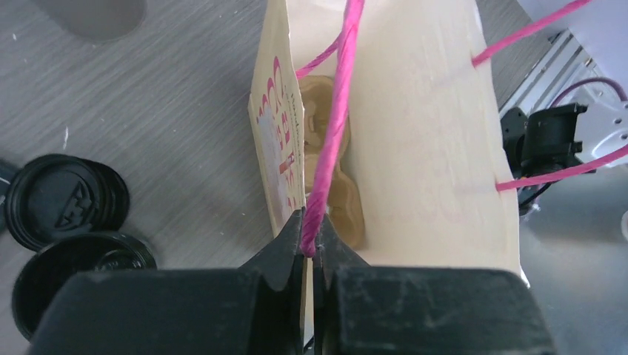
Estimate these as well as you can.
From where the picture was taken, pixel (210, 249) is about 38.5 centimeters away.
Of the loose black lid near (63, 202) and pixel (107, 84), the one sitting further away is pixel (107, 84).
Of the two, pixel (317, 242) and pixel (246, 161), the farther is pixel (246, 161).
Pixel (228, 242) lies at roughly 39.2 centimeters from the camera.
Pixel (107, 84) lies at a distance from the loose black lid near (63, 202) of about 14.9 centimeters.
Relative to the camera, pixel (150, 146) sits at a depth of 37.9 centimeters.
